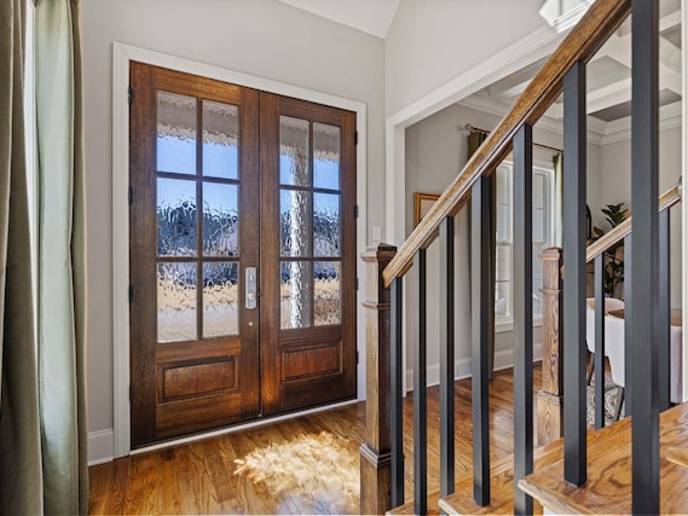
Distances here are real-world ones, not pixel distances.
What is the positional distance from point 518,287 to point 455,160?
2882 millimetres

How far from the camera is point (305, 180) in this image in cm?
283

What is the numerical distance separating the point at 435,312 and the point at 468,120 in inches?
72.8

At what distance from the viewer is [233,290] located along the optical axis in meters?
2.60

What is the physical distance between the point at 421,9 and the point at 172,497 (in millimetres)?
3350

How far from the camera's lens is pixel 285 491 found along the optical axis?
191 cm

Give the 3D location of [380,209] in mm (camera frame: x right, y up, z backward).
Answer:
(293, 388, -3143)

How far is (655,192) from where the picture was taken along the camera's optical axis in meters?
0.58

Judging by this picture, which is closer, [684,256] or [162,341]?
[684,256]

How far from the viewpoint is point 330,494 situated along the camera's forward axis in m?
1.88

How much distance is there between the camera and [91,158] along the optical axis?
2235 mm

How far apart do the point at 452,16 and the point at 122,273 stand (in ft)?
8.48

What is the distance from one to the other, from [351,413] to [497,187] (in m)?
2.64

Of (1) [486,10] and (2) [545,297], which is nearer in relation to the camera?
(2) [545,297]

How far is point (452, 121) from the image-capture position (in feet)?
11.9

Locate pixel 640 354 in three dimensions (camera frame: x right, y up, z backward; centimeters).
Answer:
(45, -15, -59)

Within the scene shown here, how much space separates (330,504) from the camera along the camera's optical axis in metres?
1.81

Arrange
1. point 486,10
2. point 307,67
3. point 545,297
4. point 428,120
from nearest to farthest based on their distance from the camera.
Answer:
point 545,297 → point 486,10 → point 307,67 → point 428,120

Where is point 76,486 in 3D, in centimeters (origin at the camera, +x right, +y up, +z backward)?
(-113, -96, -168)

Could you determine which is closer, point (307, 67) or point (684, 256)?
point (684, 256)

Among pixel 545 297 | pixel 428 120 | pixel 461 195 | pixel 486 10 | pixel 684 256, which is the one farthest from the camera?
pixel 428 120

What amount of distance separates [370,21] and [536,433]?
306cm

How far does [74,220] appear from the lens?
1.73 m
